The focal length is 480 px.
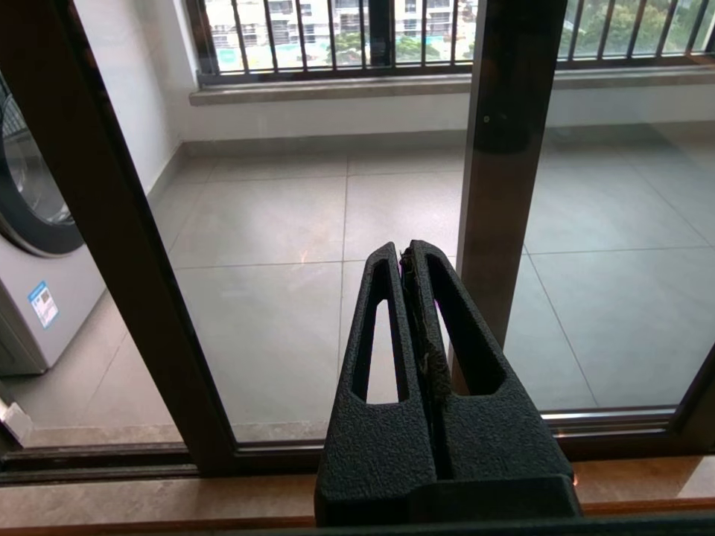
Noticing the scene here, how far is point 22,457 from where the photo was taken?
3.192 feet

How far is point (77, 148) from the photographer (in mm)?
523

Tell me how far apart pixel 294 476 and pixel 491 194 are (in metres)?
0.694

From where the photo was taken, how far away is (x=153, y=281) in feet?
2.155

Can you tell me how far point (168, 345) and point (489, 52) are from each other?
589 mm

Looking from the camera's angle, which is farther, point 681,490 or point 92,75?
point 681,490

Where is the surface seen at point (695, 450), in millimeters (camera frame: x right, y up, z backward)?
(729, -393, -1010)

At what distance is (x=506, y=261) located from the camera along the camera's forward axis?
668mm

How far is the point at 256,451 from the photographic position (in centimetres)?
95.3

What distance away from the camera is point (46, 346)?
43.42 inches

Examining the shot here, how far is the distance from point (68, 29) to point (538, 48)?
1.522 feet

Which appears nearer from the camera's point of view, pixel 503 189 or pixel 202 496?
pixel 503 189

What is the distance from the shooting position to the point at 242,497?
0.939m

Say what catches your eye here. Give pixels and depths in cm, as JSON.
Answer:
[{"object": "stone threshold", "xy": [117, 499], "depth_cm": 94.9}]

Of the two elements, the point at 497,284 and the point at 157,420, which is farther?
the point at 157,420

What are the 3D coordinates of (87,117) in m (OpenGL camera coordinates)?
(-0.278, 0.155, -0.505)

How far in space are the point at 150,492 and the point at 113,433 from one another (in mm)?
156

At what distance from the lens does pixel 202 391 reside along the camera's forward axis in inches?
31.78
